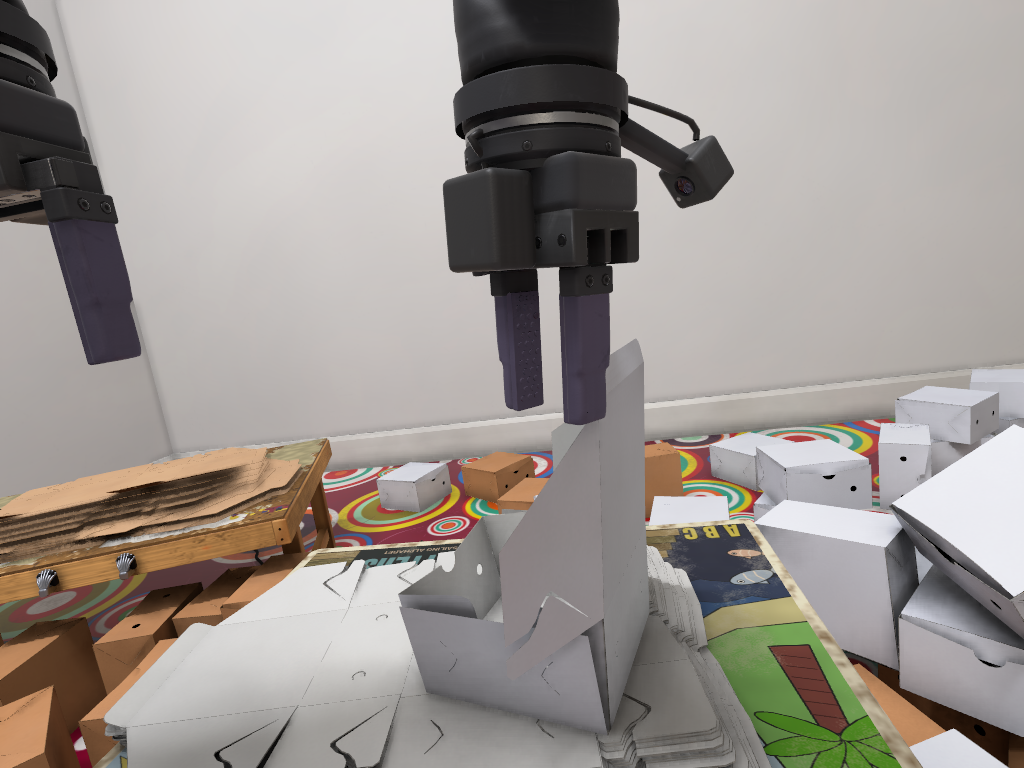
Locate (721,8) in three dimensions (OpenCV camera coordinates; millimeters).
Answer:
(505, -906, 1298)

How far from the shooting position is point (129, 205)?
1600 mm

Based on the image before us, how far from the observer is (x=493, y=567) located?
45.0cm

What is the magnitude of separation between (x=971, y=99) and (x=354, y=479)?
1808 millimetres

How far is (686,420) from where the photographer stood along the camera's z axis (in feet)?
4.869

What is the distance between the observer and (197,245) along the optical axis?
5.234ft

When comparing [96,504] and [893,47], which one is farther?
[893,47]

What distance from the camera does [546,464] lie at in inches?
55.53

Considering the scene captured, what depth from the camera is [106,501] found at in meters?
0.763

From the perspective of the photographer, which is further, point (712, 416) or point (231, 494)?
point (712, 416)

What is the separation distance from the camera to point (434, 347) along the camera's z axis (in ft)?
5.106

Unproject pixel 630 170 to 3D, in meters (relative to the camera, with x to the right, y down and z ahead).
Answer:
(0.045, -0.082, 0.206)

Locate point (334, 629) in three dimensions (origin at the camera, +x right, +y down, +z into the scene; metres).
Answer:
(-0.145, 0.201, 0.440)

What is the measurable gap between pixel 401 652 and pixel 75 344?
1556 mm

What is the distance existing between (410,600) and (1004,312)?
1.661 metres

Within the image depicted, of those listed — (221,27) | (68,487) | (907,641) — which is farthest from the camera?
(221,27)

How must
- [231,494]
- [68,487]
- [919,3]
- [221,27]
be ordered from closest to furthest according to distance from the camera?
[231,494] < [68,487] < [919,3] < [221,27]

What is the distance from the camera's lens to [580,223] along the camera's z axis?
0.193m

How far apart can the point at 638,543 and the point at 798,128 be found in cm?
135.7

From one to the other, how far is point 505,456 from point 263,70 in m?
1.241

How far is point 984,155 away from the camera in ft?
4.206

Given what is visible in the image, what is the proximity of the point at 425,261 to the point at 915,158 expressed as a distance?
1254 millimetres

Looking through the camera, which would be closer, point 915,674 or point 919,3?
point 915,674
